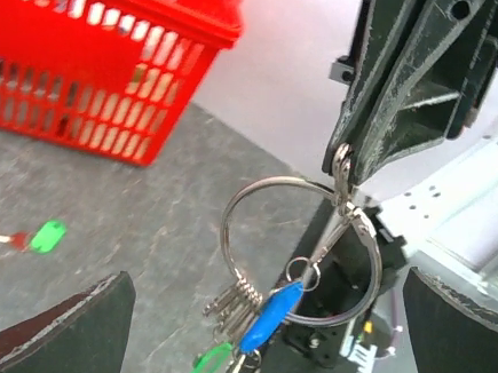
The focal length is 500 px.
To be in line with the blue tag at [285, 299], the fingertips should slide 0.7 cm right.
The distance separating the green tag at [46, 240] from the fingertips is 44.5 cm.
